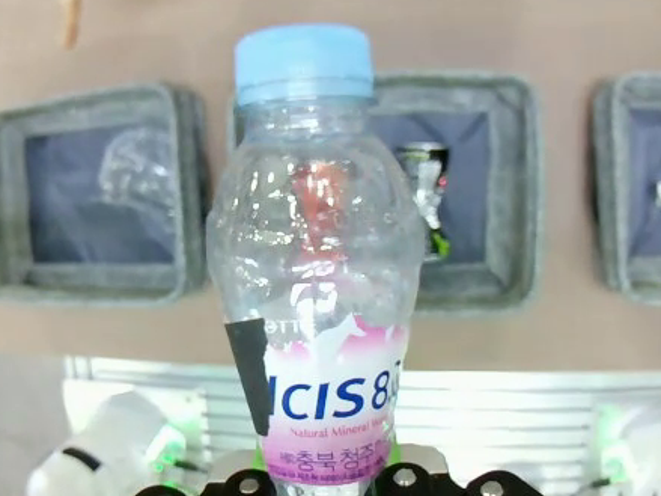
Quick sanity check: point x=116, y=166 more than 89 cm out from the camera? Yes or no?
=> no
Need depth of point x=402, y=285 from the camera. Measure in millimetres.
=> It's about 101 mm away.
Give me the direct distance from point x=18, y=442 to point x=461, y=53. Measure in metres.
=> The distance is about 2.083 m.
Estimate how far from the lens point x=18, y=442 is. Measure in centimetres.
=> 180.6 cm, roughly.
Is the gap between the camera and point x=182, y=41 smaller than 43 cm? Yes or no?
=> no
